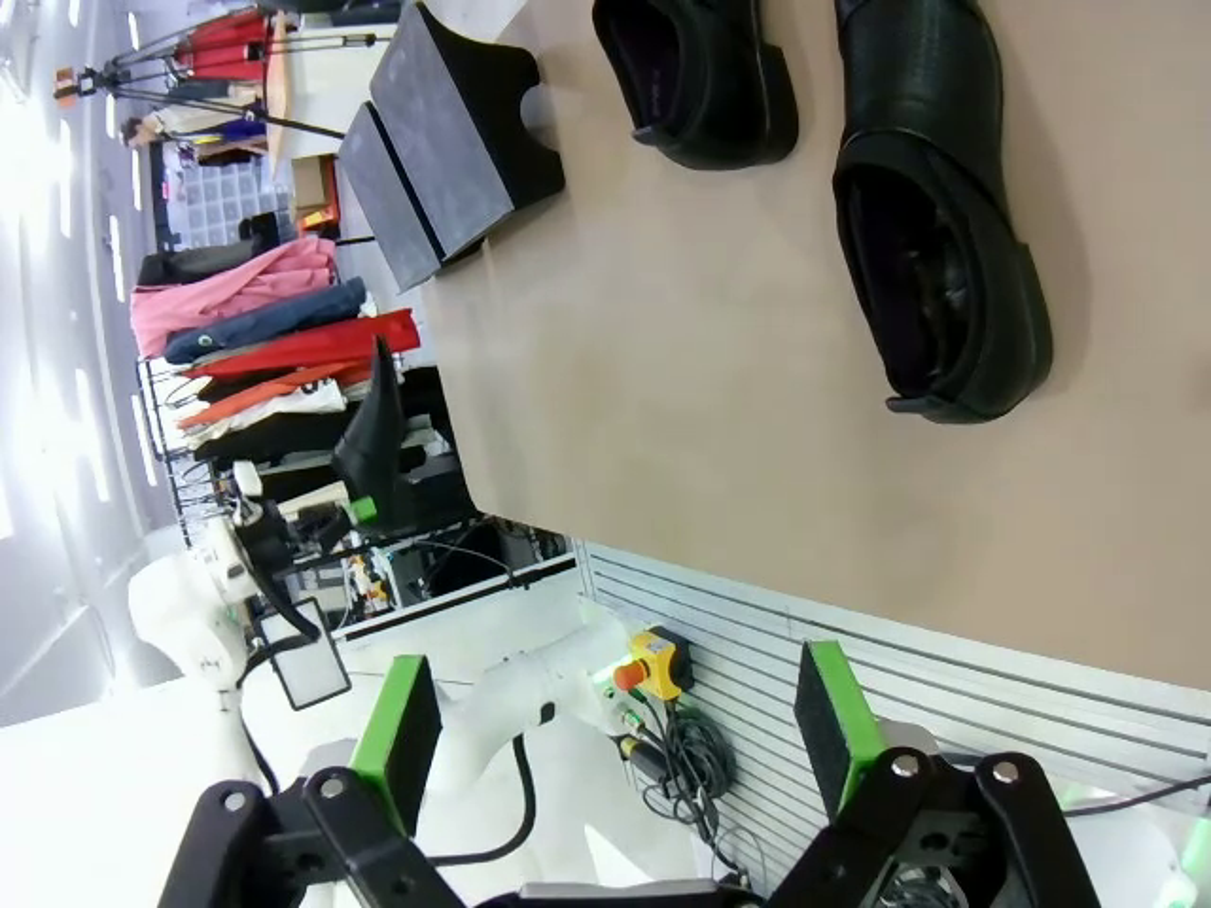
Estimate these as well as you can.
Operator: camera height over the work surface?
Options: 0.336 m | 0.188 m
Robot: 0.336 m
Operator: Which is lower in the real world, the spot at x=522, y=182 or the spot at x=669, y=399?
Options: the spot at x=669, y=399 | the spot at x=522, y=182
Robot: the spot at x=669, y=399
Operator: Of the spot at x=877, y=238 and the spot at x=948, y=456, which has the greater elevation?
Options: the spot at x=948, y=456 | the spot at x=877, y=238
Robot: the spot at x=877, y=238
